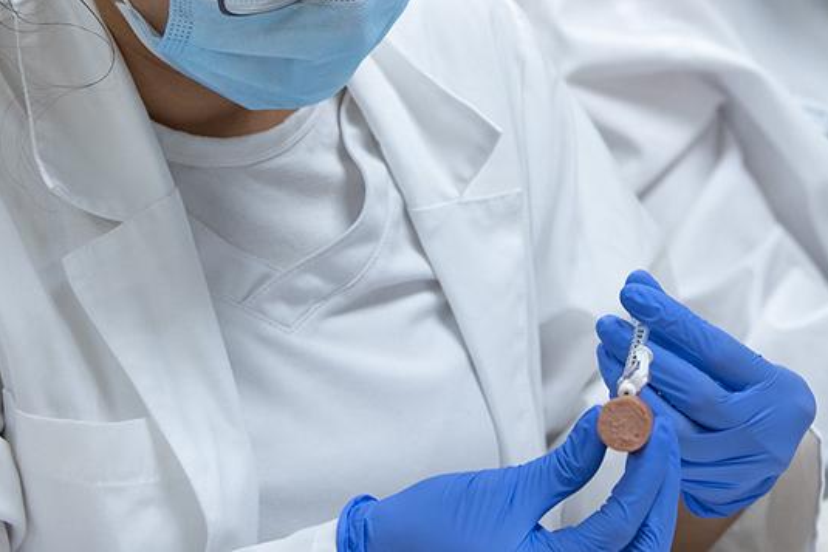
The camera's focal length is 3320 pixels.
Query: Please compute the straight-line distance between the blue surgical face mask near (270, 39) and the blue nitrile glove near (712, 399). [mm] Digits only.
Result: 245
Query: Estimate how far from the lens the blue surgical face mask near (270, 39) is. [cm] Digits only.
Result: 143.0
